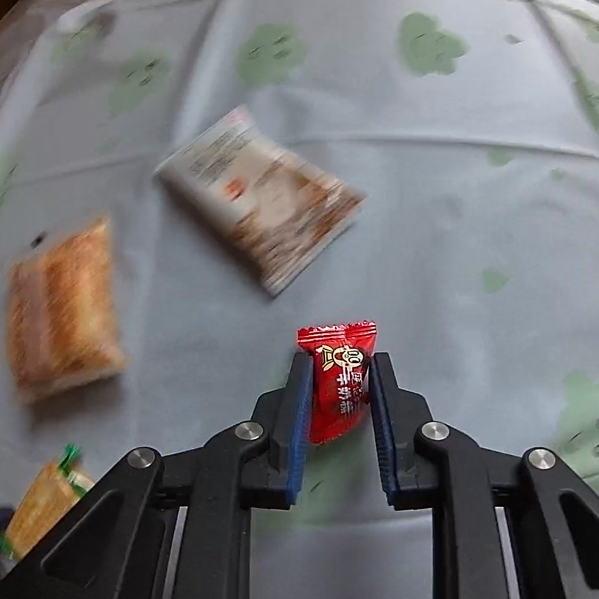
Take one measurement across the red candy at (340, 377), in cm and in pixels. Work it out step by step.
Real size: about 3.7 cm
Edges: (335, 325), (347, 432)
Size in the image = sqrt((347 - 335)^2 + (432 - 325)^2) = 108 px
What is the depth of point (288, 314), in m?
0.138
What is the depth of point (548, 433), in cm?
11.6
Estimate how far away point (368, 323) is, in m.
0.127
